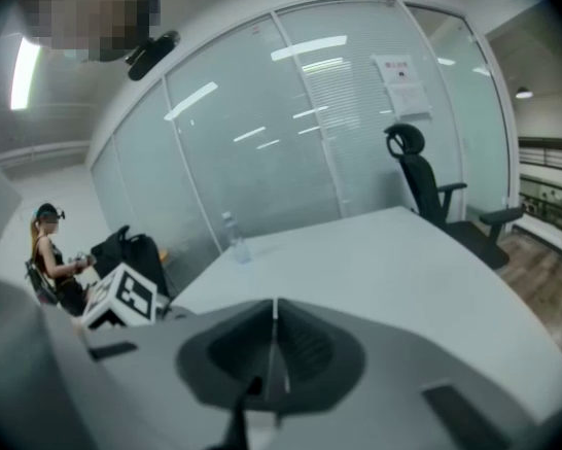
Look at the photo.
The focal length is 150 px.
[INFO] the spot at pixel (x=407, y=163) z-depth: 60.2 cm
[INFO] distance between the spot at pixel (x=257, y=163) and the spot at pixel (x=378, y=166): 83.0 cm
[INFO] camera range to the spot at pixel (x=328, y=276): 42.5 cm
